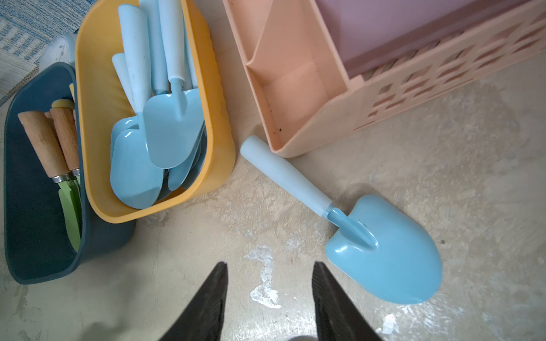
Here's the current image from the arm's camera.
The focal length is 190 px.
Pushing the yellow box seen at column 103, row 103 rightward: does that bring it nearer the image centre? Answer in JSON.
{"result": "yes"}

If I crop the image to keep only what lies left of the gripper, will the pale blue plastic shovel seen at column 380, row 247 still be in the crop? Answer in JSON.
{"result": "no"}

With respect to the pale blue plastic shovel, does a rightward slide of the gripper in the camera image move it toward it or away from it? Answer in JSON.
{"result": "toward it"}

